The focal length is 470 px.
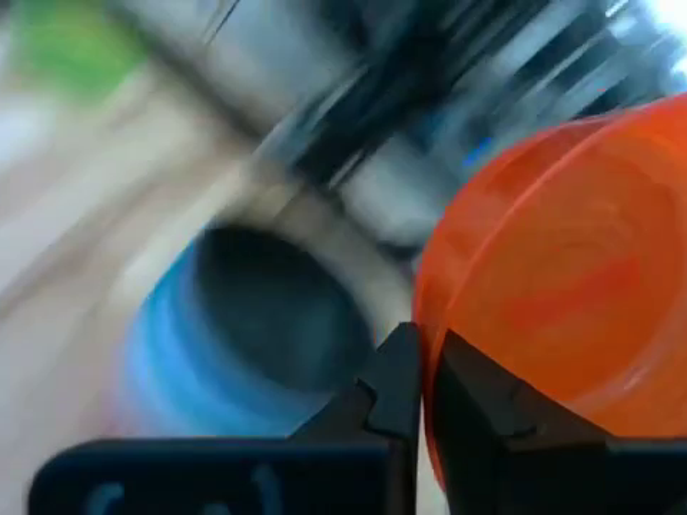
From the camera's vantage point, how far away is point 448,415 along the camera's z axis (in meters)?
0.080

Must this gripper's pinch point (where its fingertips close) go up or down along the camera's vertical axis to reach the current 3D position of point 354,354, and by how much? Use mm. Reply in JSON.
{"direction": "down", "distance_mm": 52}

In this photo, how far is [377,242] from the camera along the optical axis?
709 millimetres

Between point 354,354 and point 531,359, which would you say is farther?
point 354,354

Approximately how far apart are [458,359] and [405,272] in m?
0.643

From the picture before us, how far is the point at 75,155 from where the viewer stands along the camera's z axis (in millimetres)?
449

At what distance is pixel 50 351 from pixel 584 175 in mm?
366

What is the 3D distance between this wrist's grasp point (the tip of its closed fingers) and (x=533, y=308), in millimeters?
52

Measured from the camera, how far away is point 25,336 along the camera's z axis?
1.120ft

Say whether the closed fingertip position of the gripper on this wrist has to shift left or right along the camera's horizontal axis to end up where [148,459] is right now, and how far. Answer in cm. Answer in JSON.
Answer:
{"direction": "left", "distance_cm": 3.4}

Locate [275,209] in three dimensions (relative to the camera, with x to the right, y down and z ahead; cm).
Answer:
(-8.4, -6.0, 59.4)

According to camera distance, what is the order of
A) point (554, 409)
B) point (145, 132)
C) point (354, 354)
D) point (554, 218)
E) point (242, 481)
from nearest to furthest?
point (242, 481) → point (554, 409) → point (554, 218) → point (354, 354) → point (145, 132)

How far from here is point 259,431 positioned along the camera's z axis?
286 mm

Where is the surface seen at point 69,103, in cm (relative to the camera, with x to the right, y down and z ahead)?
(-26.8, -15.1, 47.7)

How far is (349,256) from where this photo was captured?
0.646 metres

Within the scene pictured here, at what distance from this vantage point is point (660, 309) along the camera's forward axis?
0.142 metres

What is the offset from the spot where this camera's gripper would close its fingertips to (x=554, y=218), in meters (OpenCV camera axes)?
(0.042, -0.032, 0.022)

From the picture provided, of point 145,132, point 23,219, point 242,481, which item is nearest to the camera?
point 242,481

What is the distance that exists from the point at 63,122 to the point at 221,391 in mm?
334

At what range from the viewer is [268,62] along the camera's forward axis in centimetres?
77.5

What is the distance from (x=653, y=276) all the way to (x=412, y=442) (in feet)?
0.396

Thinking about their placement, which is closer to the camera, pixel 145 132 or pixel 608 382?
pixel 608 382

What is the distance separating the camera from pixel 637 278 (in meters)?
0.140

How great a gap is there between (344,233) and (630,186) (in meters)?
0.544

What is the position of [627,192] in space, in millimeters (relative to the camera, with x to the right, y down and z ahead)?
(83, -19, 129)

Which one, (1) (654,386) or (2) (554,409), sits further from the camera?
(1) (654,386)

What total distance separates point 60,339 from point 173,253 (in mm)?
131
